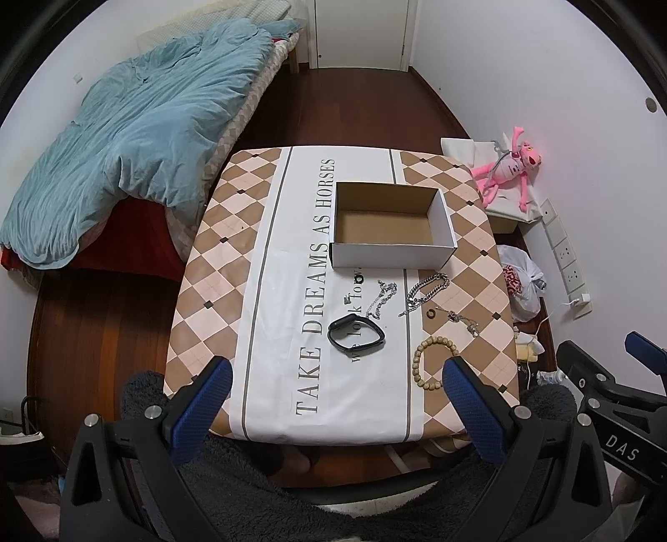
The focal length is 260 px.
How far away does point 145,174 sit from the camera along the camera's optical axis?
1.202ft

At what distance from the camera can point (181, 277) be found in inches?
24.55

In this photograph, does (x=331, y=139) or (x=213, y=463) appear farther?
(x=331, y=139)

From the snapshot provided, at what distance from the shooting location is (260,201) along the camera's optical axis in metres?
0.456

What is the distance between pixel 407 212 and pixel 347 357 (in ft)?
0.904

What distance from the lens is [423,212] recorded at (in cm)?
43.4

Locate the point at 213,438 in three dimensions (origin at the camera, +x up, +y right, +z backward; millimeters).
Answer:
(-227, -176, -291)

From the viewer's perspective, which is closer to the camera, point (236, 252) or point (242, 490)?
point (242, 490)

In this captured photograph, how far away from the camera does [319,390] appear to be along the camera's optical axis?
32.1 cm

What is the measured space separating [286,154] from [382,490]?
0.666 meters

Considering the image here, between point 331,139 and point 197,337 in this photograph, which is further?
point 331,139

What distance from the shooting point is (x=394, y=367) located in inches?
13.11

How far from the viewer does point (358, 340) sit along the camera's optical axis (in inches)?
13.80

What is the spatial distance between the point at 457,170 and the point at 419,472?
2.021 feet

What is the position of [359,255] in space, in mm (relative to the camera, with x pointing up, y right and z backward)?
(39, 35, -361)

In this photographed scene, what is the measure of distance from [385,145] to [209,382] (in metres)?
1.405

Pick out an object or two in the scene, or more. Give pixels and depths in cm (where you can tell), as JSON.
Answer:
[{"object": "black wristband", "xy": [355, 332], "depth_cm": 35.5}, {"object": "pendant necklace", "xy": [463, 322]}, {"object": "thick silver chain", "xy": [427, 289]}, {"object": "blue quilt", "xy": [138, 138], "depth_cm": 35.1}, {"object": "thin silver chain", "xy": [382, 298]}, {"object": "wooden bead bracelet", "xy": [432, 362]}]

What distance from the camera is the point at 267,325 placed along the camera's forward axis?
0.359 meters
